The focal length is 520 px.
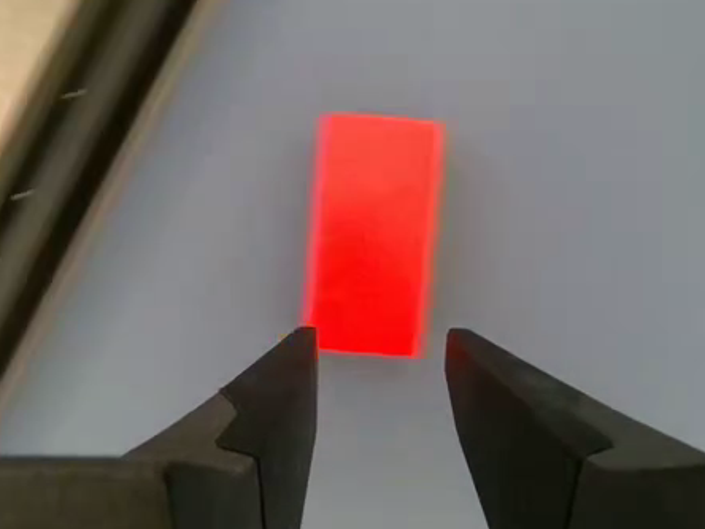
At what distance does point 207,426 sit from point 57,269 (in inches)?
3.74

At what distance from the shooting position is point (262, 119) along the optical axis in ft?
0.47

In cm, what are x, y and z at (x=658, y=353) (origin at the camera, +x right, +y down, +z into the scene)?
(8.7, 2.6, 14.9)

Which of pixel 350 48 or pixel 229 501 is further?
pixel 350 48

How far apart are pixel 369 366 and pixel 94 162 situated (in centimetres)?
9.2

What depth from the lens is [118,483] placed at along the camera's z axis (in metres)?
0.04

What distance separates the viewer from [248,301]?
144 millimetres

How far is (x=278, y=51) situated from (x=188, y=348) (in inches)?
3.42

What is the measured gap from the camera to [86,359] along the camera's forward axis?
143mm

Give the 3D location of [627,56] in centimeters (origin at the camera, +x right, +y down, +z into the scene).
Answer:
(7.7, -5.8, 14.6)

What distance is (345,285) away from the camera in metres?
0.13

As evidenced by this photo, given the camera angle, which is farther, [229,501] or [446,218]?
[446,218]

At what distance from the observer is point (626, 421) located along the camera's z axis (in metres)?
0.07

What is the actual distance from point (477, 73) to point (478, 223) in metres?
0.04

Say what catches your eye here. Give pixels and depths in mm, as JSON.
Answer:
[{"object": "magenta-red block", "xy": [373, 237], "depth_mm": 127}]

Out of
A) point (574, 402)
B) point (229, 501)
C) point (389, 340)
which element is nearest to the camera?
point (229, 501)

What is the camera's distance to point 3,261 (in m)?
0.13

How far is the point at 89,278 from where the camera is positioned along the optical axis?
0.466 ft
